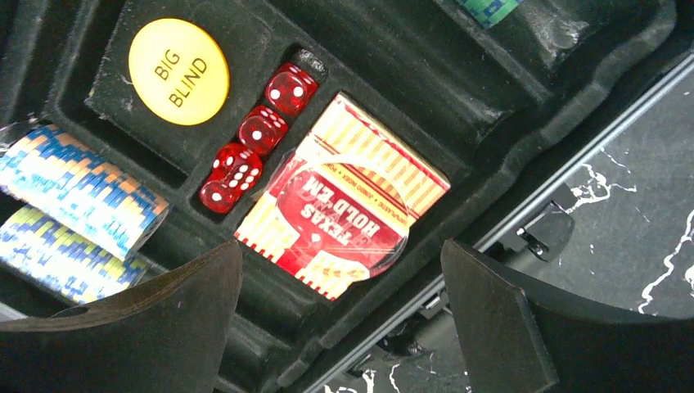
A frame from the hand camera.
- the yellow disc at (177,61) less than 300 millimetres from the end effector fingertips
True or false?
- true
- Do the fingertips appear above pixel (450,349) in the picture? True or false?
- true
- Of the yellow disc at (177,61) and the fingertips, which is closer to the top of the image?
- the yellow disc at (177,61)
